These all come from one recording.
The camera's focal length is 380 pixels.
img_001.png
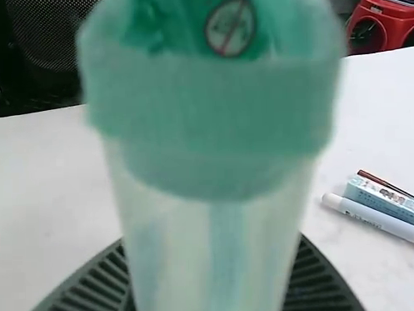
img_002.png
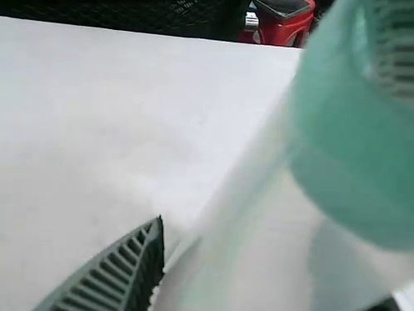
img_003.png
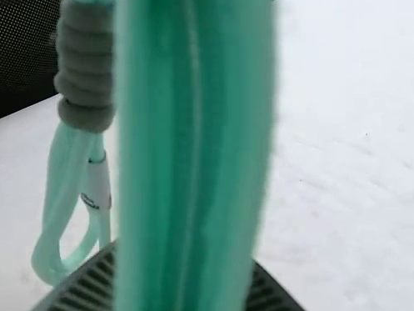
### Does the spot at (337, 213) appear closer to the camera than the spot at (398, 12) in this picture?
yep

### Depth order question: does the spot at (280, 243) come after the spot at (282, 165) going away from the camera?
nope

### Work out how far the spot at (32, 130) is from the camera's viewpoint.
approx. 404mm

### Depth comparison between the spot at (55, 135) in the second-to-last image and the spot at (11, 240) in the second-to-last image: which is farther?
the spot at (55, 135) in the second-to-last image

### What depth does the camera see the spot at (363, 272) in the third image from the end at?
approx. 252mm

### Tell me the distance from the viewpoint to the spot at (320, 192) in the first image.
approx. 301mm

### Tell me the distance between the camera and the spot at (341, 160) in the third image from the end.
approx. 324mm

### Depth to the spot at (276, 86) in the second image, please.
approx. 370mm

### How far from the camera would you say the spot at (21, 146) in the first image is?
approx. 359mm

